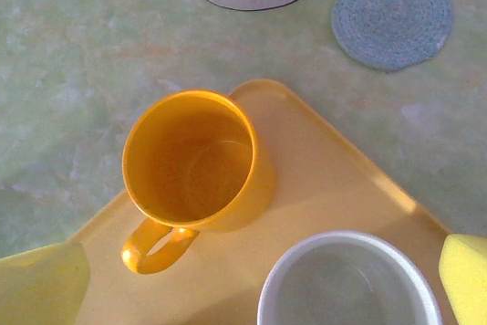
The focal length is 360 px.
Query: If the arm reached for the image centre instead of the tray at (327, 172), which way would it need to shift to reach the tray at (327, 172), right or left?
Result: Right
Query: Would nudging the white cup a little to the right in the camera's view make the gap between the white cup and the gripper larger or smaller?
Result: Larger
